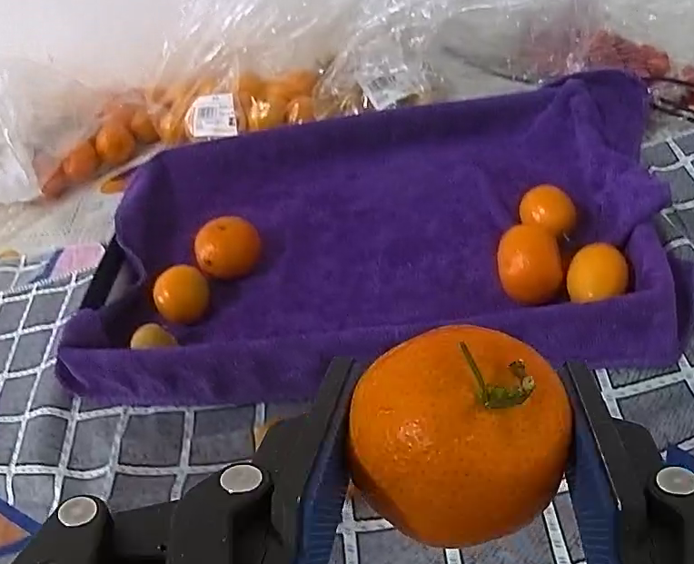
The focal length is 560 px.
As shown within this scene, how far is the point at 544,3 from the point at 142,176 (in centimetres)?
32.4

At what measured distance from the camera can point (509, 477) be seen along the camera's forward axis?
86 mm

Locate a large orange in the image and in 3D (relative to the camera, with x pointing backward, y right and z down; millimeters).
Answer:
(459, 440), at (-88, 18, 26)

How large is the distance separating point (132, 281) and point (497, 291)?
236 millimetres

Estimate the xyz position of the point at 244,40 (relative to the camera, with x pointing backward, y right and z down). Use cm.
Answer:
(-45.6, -9.7, -20.8)

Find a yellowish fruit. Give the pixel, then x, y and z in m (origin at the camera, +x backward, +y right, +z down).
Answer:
(152, 338), at (-0.297, -0.109, 0.032)

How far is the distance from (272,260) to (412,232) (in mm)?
91

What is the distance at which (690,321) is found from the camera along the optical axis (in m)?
0.241

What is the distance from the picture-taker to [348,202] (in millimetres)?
379

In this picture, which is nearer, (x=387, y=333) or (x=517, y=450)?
(x=517, y=450)

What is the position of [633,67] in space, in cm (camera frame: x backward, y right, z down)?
(-38.4, 22.6, -17.3)

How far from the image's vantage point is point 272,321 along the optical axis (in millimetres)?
318

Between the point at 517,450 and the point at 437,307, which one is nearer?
the point at 517,450

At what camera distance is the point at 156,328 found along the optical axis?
30.2 centimetres

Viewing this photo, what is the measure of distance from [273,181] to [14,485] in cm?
28.1

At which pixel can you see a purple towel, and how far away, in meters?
(359, 159), 0.407 meters

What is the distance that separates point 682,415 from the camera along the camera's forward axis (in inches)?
8.45

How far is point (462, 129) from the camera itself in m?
0.387

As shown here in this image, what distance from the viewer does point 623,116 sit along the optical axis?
359mm

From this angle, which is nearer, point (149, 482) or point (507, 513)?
point (507, 513)
